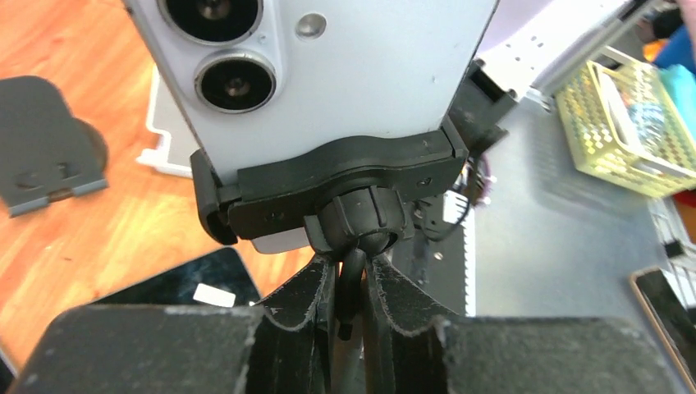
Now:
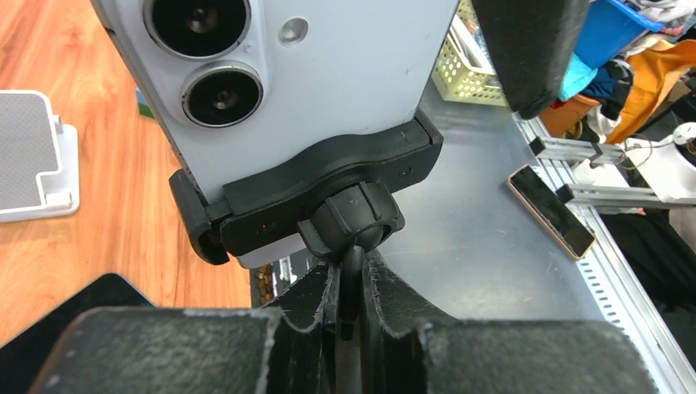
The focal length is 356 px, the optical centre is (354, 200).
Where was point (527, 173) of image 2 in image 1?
[656, 277]
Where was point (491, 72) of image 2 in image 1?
[641, 154]
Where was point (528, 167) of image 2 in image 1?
[658, 271]
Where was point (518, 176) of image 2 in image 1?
[645, 278]
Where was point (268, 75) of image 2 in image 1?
moved
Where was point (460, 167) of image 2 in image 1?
[578, 245]
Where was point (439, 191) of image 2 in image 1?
[551, 265]
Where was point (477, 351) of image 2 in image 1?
on the gripper
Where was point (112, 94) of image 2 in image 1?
hidden
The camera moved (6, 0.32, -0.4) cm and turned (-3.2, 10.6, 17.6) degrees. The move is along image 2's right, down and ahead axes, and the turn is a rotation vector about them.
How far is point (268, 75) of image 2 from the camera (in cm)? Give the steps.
Same point in image 1: it moved, so can't triangulate
Estimated depth ≈ 7.3 cm
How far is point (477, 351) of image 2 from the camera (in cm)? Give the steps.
Same point in image 1: it moves with the camera, so can't triangulate
Estimated depth ≈ 3.2 cm
